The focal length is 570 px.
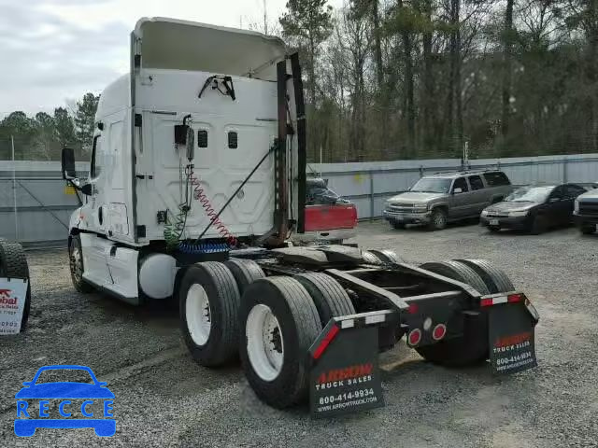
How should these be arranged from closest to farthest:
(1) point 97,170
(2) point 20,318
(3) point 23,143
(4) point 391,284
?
1. (4) point 391,284
2. (2) point 20,318
3. (1) point 97,170
4. (3) point 23,143

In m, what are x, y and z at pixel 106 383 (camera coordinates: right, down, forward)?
(-1.67, 1.39, 4.95)

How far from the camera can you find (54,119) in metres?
32.0

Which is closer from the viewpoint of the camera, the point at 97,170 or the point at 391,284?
the point at 391,284

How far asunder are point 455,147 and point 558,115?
581 centimetres

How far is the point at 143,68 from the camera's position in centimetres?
654

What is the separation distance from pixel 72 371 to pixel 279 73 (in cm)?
420

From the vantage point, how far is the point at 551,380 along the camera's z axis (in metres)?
4.82

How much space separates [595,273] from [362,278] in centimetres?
669

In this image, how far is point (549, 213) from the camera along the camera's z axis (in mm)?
16250

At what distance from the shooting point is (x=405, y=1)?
34125 mm

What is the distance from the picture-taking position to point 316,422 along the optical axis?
3990 mm

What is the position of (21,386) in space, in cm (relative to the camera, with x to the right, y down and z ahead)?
(-237, 139, 486)

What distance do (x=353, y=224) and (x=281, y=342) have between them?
835 centimetres

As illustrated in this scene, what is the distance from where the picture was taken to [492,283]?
5004mm

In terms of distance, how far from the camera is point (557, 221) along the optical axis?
1647cm

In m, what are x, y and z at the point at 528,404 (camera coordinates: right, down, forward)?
(1.73, 1.37, 4.30)

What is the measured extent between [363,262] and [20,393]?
10.5 feet

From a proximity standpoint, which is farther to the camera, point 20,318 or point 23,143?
point 23,143

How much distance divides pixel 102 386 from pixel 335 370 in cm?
223

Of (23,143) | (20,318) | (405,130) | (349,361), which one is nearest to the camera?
(349,361)

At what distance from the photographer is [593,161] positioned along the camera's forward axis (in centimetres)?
2609
